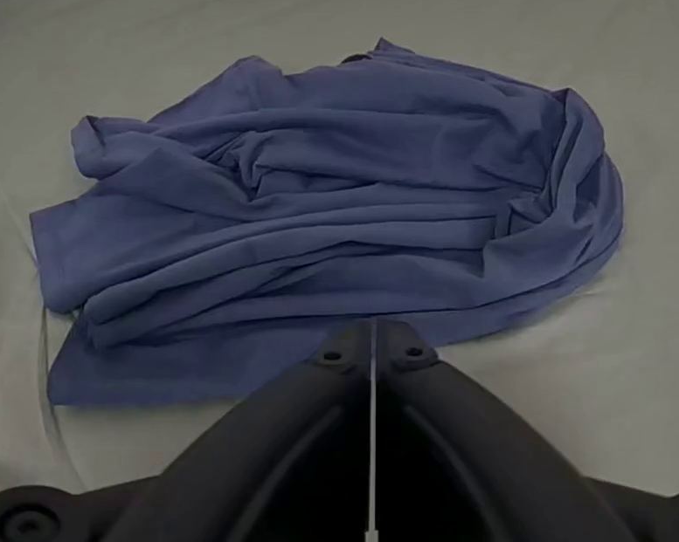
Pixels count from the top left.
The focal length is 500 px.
pixel (298, 263) vs pixel (292, 120), which is further away
Options: pixel (292, 120) | pixel (298, 263)
Answer:
pixel (292, 120)
pixel (543, 229) vs pixel (159, 165), which is further away
Options: pixel (159, 165) | pixel (543, 229)
Answer:
pixel (159, 165)
pixel (620, 438) vs pixel (493, 140), which is further away
Options: pixel (620, 438) | pixel (493, 140)
Answer:
pixel (493, 140)
How far apart, point to point, are pixel (292, 120) and pixel (159, 165)?
Options: 1.4 centimetres | 10.0 centimetres | 2.7 centimetres | 5.2 centimetres
Answer:
10.0 centimetres
For this image, determine the depth of pixel (287, 27).
Options: 92.3 centimetres | 53.7 centimetres
Answer:
53.7 centimetres
